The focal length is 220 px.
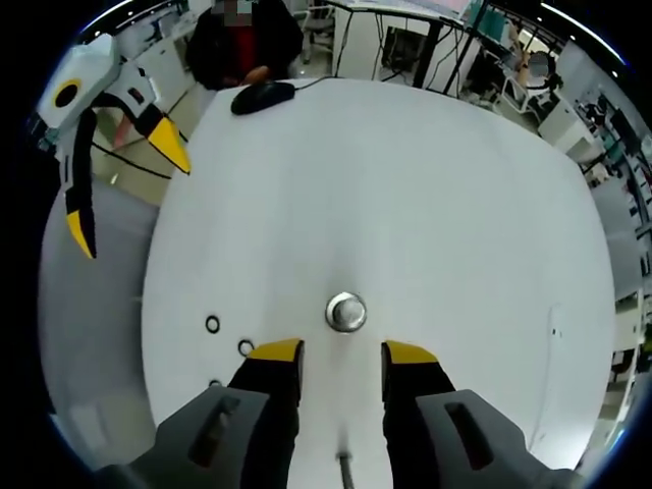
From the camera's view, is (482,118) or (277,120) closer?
(277,120)

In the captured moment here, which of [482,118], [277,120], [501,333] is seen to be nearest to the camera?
[501,333]

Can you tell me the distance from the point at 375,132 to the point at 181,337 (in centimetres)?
35.1

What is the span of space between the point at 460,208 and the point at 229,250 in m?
0.28

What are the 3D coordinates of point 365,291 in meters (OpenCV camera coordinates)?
(0.030, 0.040, 0.201)

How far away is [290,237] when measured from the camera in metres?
0.21

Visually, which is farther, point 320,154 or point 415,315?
point 320,154

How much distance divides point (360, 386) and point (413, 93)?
464mm

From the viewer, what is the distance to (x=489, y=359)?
0.584ft

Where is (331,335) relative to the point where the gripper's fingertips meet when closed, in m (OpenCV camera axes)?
(-0.006, 0.017, 0.062)

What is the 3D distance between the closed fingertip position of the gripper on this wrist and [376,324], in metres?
0.08

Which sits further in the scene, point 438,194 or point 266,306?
point 438,194

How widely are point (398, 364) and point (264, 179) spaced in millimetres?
231

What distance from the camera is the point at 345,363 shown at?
0.588 feet

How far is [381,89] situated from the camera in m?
0.31

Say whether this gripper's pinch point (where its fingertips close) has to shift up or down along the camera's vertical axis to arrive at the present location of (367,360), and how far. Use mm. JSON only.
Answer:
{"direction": "down", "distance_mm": 41}

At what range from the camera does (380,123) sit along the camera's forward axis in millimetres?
274

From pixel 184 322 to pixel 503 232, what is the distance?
40.6 cm

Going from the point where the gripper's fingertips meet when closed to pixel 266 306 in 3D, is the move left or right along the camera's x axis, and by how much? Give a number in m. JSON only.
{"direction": "left", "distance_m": 0.067}

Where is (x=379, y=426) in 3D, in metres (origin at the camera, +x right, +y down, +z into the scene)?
(0.045, 0.174, 0.157)

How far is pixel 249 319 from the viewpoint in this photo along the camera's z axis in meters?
0.19

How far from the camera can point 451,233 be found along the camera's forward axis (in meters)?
0.22

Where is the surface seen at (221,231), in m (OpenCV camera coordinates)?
(-0.123, -0.020, 0.215)

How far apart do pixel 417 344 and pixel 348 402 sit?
0.09 meters

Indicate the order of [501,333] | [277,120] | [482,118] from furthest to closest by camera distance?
[482,118] > [277,120] > [501,333]

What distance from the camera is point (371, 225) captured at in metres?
0.22

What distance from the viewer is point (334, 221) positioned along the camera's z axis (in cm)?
22.2
